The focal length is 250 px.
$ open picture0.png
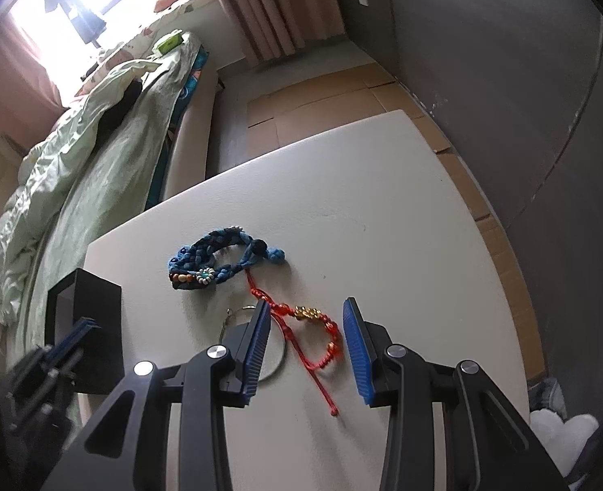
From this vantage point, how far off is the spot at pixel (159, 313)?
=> 189mm.
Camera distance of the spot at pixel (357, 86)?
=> 920mm.
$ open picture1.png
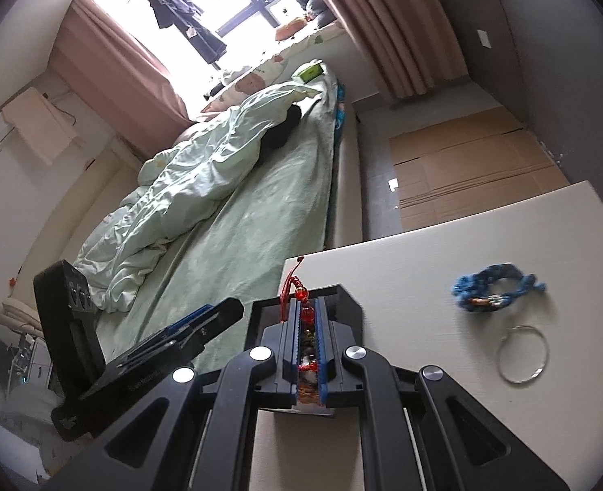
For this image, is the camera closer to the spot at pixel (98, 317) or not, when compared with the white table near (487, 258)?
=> No.
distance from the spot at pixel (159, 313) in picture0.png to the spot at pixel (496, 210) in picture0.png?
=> 766mm.
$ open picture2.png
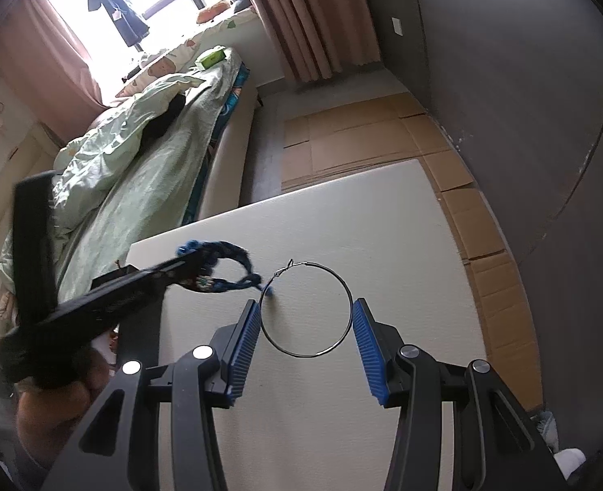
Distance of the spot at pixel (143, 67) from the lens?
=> 1340mm.
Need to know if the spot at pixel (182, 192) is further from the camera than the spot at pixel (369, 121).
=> No.
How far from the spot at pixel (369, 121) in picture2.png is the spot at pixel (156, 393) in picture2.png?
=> 1174mm.
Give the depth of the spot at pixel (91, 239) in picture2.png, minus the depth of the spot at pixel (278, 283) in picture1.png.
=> 93mm.
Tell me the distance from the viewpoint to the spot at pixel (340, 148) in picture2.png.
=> 977mm.
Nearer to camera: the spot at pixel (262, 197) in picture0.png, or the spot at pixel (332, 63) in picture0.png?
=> The spot at pixel (262, 197) in picture0.png.
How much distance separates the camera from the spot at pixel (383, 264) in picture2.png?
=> 201mm.
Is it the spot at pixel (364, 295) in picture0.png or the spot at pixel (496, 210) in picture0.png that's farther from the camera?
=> The spot at pixel (496, 210) in picture0.png.
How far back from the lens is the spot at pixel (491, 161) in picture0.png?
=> 485mm.
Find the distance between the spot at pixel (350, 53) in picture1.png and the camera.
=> 1175mm.
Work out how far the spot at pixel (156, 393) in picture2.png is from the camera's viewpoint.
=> 63mm.
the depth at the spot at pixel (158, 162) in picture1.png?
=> 1278mm.
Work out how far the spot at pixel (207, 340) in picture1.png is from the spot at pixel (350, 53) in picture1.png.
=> 1650mm.
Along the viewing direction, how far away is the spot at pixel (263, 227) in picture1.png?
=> 479mm.
